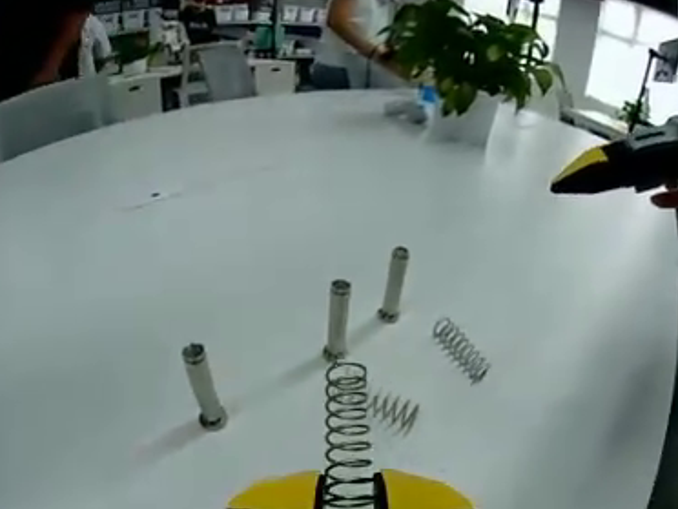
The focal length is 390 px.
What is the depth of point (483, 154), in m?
0.742
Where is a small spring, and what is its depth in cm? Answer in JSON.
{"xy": [396, 411], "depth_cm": 22.8}
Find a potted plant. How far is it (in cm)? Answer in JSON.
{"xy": [485, 61], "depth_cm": 63.2}
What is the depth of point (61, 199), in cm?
43.0
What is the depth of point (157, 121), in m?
0.800
